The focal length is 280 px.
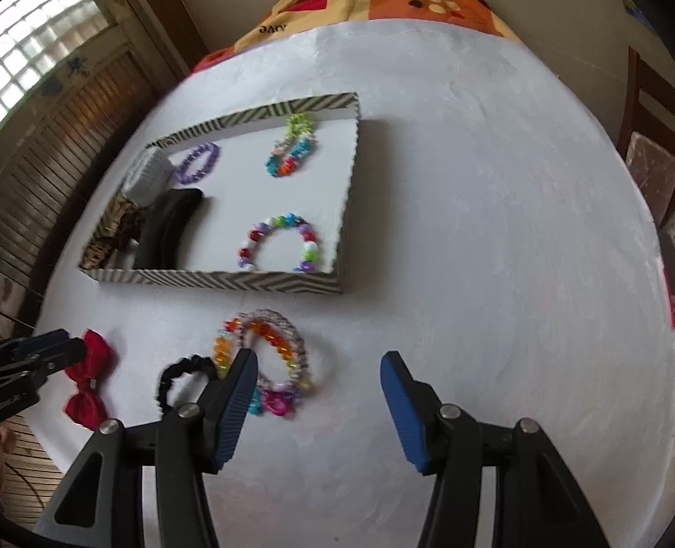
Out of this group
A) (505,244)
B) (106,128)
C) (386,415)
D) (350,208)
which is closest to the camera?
(386,415)

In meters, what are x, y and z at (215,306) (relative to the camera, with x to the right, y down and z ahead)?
(-0.099, 0.027, 0.214)

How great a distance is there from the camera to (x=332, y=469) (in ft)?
0.48

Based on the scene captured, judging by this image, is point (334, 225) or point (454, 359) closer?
point (454, 359)

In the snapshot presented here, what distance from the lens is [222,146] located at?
12.61 inches

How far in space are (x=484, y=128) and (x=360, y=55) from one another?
20.9cm

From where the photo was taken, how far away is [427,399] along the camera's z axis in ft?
0.27

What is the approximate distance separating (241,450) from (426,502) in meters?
0.13

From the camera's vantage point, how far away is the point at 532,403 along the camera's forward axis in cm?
13.8

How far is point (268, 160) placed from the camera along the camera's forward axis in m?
0.27

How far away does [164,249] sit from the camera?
22.6 cm

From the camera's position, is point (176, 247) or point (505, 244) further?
point (176, 247)

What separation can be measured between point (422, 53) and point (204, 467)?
0.47 m

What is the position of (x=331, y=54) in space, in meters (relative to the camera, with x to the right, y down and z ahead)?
(-0.002, -0.328, 0.327)

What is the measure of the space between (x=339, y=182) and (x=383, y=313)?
0.13 metres

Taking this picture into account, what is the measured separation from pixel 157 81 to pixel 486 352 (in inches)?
36.38

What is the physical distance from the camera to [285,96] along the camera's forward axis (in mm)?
346

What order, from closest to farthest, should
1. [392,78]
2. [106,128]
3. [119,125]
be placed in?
1. [392,78]
2. [106,128]
3. [119,125]

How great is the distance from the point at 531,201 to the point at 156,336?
1.178ft

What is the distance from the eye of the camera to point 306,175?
0.26m

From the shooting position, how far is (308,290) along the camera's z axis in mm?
194

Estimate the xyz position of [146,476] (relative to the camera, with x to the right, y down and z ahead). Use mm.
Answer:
(-161, 175, 153)

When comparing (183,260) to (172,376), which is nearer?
(172,376)
